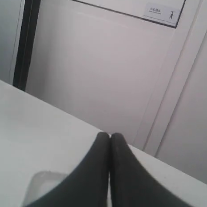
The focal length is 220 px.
### how far left or right do the fingers have to go to be in line with the tray at column 40, row 185
[1] 13.0 cm right
[2] 13.0 cm left
[2]

### how far forward along the gripper's pointing direction is the tray at column 40, row 185 relative to the finger tips
[1] 107.3 cm
[2] 10.8 cm
[3] 23.2 cm
[4] 49.9 cm
[3]

### Along the tool's up/down axis, how far is the tray at column 40, row 185 from the gripper's pointing line?
[1] 24.4 cm down
[2] 24.4 cm up
[1]

